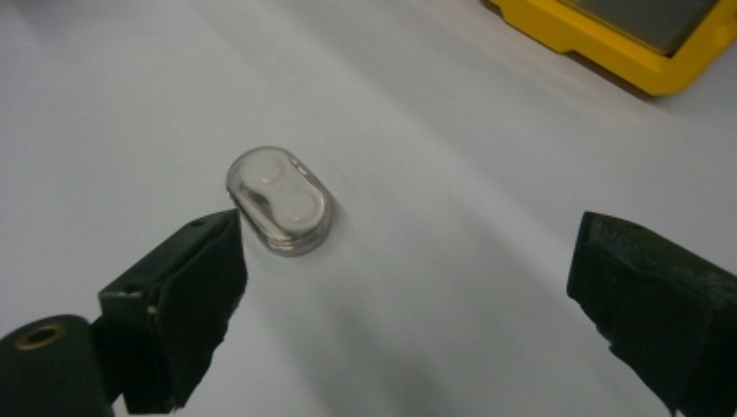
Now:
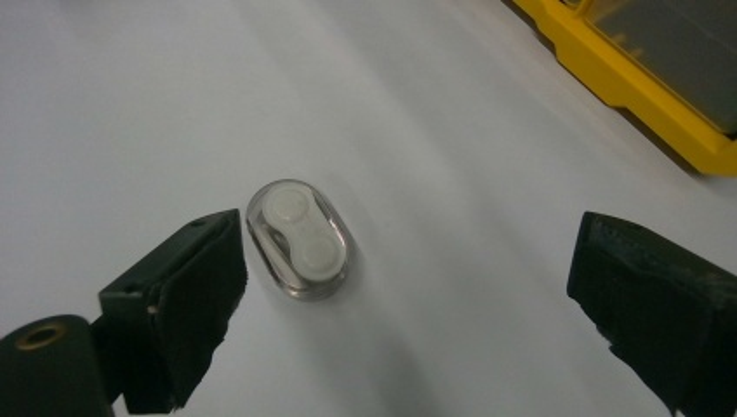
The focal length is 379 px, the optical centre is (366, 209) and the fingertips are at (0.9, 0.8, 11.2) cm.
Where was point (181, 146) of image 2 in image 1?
[161, 138]
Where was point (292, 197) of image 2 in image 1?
[268, 161]
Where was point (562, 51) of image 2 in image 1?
[507, 11]
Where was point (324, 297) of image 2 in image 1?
[309, 250]
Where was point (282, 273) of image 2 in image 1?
[266, 229]
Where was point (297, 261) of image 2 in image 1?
[279, 216]
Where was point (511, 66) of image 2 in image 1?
[463, 31]
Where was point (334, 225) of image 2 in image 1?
[311, 182]
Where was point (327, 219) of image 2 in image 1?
[304, 177]
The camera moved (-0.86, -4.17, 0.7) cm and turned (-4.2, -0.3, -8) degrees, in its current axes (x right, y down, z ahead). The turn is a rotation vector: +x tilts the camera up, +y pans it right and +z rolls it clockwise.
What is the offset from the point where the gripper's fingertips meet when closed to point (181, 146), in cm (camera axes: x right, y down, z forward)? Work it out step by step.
Match in image 1: (161, 138)
Lens distortion: small
Corrected for the turn = (161, 138) rotated by (4.2, 0.3, 8) degrees = (174, 81)
Disparity in y = 81 - 146 = -65 px
Pixels from centre = 81 - 209 = -128 px
Depth = (focal length × move down - pixels from centre × move ahead) / disparity = (379 × (-4.17) - (-128) × 0.7) / (-65) = (-1580.43 - (-89.6)) / (-65) = -1490.83 / (-65) = 22.9 cm
Right of the camera = (x - centre x) × depth / focal length = (181 - 366) × 22.9 / 379 = -11.2 cm
Down from the camera = (y - centre y) × depth / focal length = (146 - 209) × 22.9 / 379 = -3.8 cm
Offset = (right, down, depth) - fingertips = (-11.2, -3.8, 22.9) - (0.9, 0.8, 11.2) = (-12.1, -4.6, 11.7) cm
Between the fingers? no
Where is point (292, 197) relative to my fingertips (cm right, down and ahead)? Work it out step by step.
Match in image 1: (268, 161)
Lens distortion: small
Corrected for the turn = (268, 161) rotated by (4.2, 0.3, 8) degrees = (278, 119)
Disparity in y = 119 - 197 = -78 px
Pixels from centre = 119 - 209 = -90 px
Depth = (focal length × move down - pixels from centre × move ahead) / disparity = (379 × (-4.17) - (-90) × 0.7) / (-78) = (-1580.43 - (-63)) / (-78) = -1517.43 / (-78) = 19.5 cm
Right of the camera = (x - centre x) × depth / focal length = (292 - 366) × 19.5 / 379 = -3.8 cm
Down from the camera = (y - centre y) × depth / focal length = (197 - 209) × 19.5 / 379 = -0.6 cm
Offset = (right, down, depth) - fingertips = (-3.8, -0.6, 19.5) - (0.9, 0.8, 11.2) = (-4.7, -1.4, 8.3) cm
Between the fingers? no
